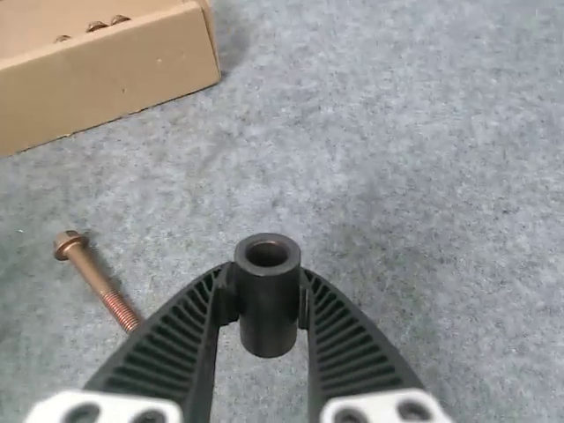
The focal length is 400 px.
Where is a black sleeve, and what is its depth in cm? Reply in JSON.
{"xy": [266, 293], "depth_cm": 11.3}
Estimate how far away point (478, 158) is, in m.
0.274
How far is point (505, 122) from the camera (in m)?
0.287
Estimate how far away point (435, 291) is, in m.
0.235
